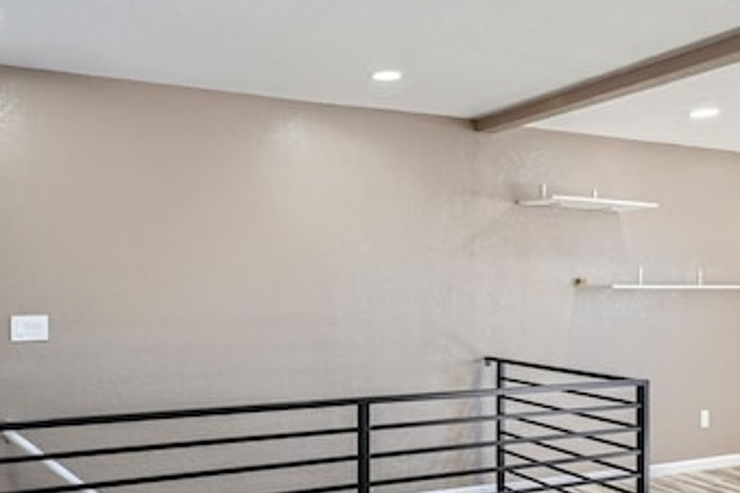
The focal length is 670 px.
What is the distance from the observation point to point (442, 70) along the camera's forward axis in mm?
3526

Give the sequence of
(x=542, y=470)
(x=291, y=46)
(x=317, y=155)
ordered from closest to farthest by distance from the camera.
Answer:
(x=291, y=46)
(x=317, y=155)
(x=542, y=470)

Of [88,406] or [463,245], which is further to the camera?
[463,245]

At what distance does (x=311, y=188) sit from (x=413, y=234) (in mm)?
742

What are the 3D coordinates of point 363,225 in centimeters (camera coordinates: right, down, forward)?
(-6, -12, 408)

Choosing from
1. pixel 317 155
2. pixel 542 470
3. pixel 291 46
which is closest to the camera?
pixel 291 46

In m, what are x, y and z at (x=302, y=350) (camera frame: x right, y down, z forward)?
(-0.40, 0.59, 3.80)

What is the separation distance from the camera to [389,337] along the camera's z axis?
13.5ft

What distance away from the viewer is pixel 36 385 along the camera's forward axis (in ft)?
9.89

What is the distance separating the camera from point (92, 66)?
3.14m

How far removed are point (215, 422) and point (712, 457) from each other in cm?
394

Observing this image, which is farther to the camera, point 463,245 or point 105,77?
point 463,245

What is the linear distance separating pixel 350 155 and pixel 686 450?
11.2ft

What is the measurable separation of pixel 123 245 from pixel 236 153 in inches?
32.0

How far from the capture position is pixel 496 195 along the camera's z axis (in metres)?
4.62

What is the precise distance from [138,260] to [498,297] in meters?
2.37

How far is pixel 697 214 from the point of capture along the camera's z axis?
18.3 ft

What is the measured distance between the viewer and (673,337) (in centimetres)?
536

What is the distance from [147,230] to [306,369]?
3.94 ft

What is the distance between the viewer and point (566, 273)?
16.0ft

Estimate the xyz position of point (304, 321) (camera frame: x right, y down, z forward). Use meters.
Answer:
(-0.39, 0.43, 3.82)

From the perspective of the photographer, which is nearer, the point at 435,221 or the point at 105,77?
the point at 105,77

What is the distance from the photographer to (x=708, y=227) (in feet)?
18.4
